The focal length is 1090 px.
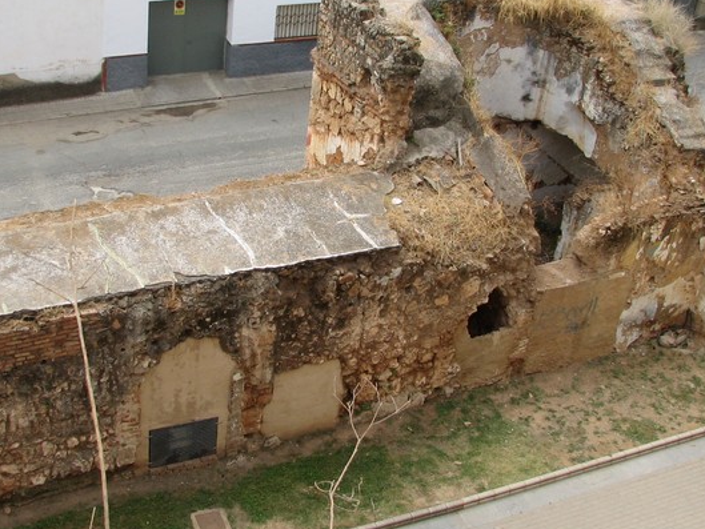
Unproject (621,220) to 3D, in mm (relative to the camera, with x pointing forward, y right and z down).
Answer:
(13816, 3367, -554)

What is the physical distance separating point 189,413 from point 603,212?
635 cm

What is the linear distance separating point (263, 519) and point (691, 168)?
714 centimetres

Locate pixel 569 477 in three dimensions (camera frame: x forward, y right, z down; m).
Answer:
(12.82, 2.51, 2.47)

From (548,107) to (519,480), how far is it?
6203 millimetres

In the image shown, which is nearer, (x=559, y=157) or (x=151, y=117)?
(x=559, y=157)

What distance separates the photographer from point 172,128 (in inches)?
820

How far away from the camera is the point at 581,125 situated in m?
16.0

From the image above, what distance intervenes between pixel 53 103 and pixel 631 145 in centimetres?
1179

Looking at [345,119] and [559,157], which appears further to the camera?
[559,157]

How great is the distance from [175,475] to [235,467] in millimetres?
695

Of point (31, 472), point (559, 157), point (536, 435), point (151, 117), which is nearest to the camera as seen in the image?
point (31, 472)

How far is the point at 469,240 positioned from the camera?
1283 centimetres

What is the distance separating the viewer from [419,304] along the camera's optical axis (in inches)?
501

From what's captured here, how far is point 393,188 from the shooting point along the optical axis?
13.1 m

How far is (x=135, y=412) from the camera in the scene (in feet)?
37.6

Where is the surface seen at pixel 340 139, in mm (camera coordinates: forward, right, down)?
(14899, -166, -1722)

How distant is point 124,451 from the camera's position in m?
11.7

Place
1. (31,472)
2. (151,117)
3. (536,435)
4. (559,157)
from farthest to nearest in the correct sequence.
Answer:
1. (151,117)
2. (559,157)
3. (536,435)
4. (31,472)

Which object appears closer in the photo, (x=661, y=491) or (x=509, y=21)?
(x=661, y=491)

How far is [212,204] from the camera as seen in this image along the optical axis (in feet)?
40.4

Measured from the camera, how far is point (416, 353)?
43.1ft

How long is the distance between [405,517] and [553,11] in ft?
25.5
